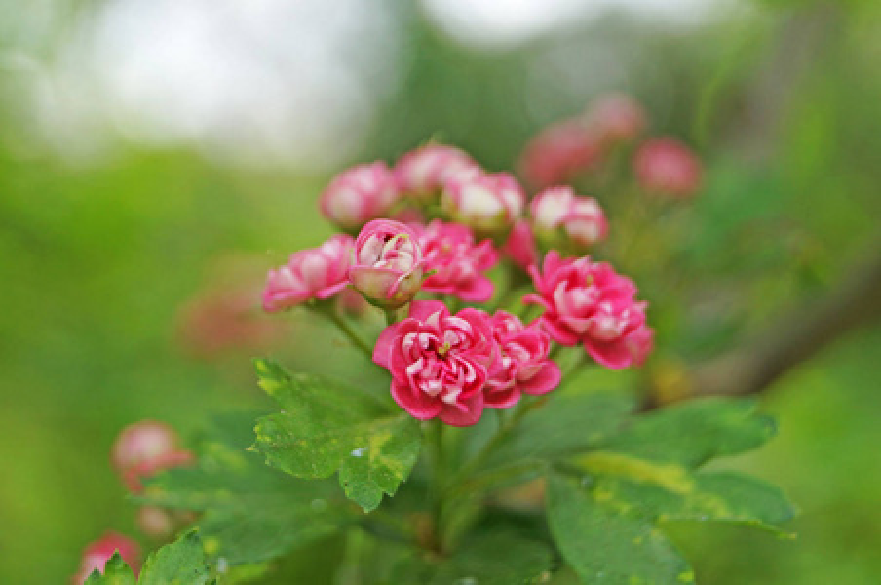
Can you estimate how wide the flower cluster seen at (466, 260) actually is? Measure in mm. 49
